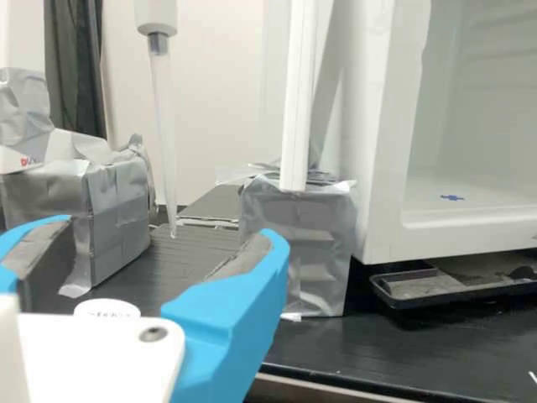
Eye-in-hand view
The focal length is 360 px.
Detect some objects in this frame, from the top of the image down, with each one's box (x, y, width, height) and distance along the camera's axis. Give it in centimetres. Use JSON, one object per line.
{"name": "white open cabinet", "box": [261, 0, 276, 264], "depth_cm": 62.5}
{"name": "dark curtain", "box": [44, 0, 62, 139], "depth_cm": 113.3}
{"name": "white pipette", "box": [134, 0, 43, 238], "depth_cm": 28.6}
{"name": "silver taped box", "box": [0, 149, 150, 148], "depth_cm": 36.1}
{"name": "silver taped box", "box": [239, 175, 118, 142], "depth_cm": 29.3}
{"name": "black plastic tray", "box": [370, 266, 167, 44], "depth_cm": 32.4}

